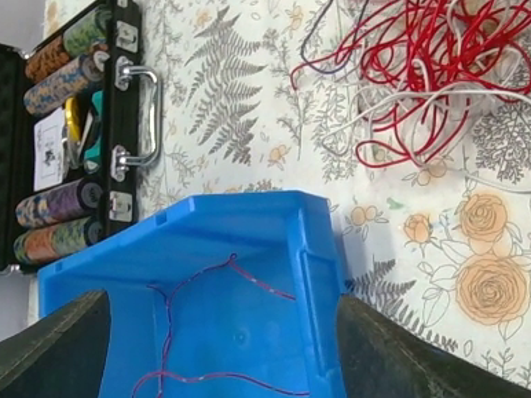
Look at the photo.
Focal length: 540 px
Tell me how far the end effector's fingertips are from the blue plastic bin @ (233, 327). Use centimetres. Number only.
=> 29.3
